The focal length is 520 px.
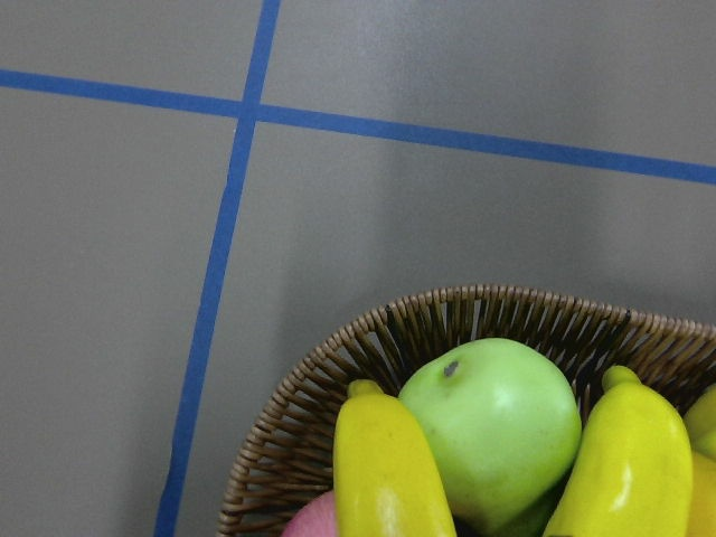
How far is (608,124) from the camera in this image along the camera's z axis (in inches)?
10.94

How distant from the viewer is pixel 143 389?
26.4cm

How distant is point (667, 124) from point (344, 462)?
0.25 meters

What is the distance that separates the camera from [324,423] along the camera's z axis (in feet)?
0.76

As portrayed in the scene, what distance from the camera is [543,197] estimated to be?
273 millimetres

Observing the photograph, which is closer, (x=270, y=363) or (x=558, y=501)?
(x=558, y=501)

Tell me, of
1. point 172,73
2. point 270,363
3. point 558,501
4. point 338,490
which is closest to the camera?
point 338,490

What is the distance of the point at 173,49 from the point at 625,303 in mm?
281

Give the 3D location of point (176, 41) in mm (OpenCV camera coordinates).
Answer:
(-103, -127, 291)

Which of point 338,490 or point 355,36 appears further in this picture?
point 355,36

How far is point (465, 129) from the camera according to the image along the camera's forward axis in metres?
0.28

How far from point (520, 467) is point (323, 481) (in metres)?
0.09

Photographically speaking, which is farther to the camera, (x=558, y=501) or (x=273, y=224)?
(x=273, y=224)

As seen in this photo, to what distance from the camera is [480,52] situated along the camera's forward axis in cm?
28.6

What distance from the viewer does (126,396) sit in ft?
0.87

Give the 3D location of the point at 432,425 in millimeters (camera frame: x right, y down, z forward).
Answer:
(27, 57, 186)

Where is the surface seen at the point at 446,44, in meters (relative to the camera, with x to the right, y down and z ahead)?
(0.049, -0.124, 0.287)

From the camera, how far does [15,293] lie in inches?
10.76

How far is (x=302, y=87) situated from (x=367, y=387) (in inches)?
6.71

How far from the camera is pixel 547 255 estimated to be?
0.27 meters

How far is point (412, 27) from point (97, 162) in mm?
189

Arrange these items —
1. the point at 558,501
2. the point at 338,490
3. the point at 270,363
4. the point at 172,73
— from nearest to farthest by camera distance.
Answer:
the point at 338,490, the point at 558,501, the point at 270,363, the point at 172,73

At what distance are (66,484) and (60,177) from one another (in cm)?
16.1
